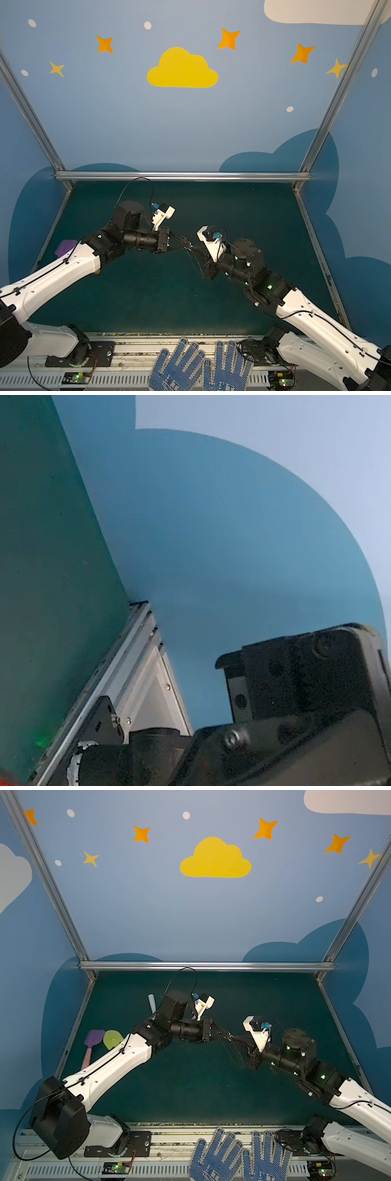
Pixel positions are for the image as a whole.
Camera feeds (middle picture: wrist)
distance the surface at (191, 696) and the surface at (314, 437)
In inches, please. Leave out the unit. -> 17.3
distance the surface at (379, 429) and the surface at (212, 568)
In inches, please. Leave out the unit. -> 10.3
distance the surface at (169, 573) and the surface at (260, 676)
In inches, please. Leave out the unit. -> 20.7
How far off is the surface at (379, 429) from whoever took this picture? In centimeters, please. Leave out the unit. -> 59.1
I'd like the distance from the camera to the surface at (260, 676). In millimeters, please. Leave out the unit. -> 201
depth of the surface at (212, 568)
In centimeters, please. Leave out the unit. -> 70.4
